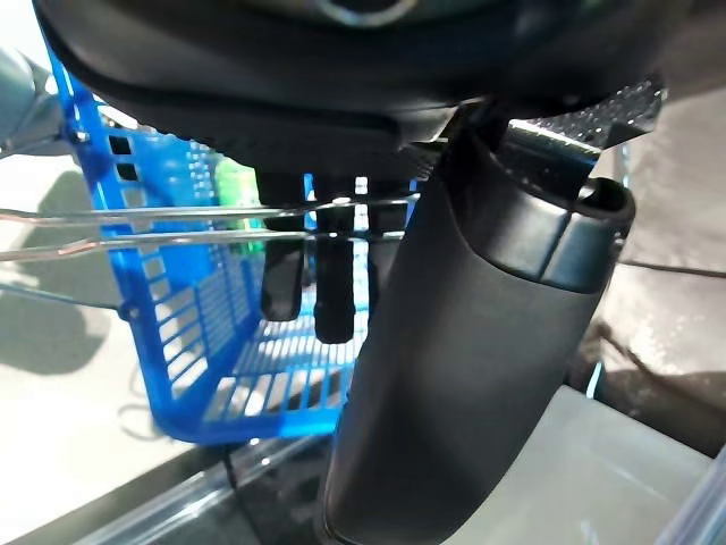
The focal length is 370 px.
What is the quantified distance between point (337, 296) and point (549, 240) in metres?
0.10

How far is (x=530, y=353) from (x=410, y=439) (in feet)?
0.15

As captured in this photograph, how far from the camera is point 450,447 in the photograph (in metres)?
0.11

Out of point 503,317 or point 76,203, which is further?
point 76,203

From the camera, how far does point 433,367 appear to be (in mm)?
103

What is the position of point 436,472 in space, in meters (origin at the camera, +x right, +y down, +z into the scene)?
(0.020, 0.064, 0.118)

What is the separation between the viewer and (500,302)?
0.09 m

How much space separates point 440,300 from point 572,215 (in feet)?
0.12

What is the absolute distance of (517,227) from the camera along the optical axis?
85mm

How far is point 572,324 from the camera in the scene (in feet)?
0.31

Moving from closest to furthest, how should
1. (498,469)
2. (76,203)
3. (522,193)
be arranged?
(522,193)
(498,469)
(76,203)

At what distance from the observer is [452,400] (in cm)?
10.5

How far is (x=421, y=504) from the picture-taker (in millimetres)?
126

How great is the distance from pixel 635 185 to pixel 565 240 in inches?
42.81

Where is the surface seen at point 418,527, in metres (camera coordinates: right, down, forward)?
(0.016, 0.091, 0.132)

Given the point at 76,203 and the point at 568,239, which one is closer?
the point at 568,239

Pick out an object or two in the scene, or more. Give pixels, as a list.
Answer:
- thin wire handle (136,214)

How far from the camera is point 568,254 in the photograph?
8.6 centimetres
